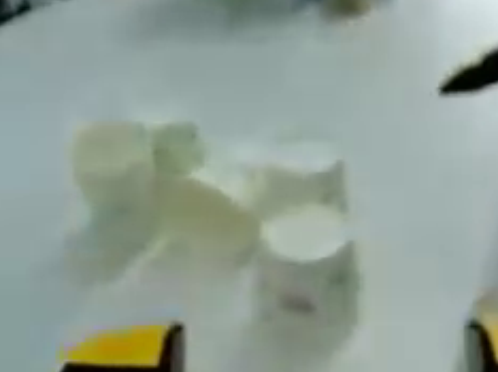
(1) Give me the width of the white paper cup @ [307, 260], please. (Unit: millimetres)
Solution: 57 mm
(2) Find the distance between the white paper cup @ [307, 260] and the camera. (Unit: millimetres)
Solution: 235 mm
